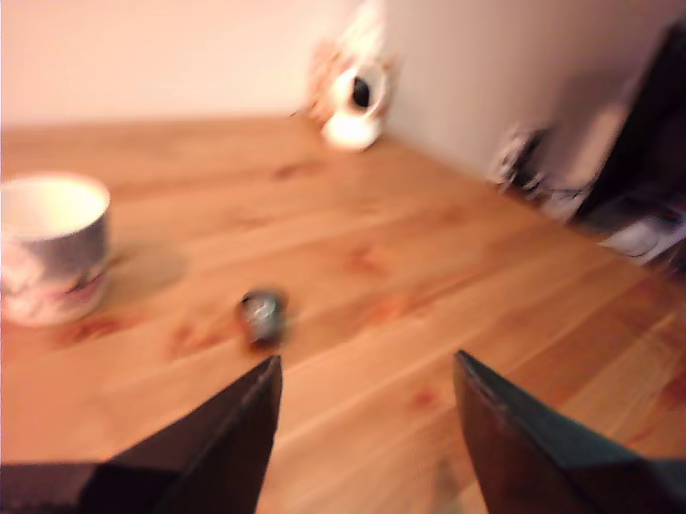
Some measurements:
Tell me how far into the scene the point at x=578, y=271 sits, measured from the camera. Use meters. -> 0.583 meters
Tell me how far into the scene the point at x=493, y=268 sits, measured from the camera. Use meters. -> 0.551 meters
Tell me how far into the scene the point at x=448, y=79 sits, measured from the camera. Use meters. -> 1.094 meters
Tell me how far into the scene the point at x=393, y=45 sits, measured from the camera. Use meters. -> 0.931 meters
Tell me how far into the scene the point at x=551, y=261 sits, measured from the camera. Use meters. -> 0.591 meters
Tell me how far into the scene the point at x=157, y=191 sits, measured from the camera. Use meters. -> 0.545 meters
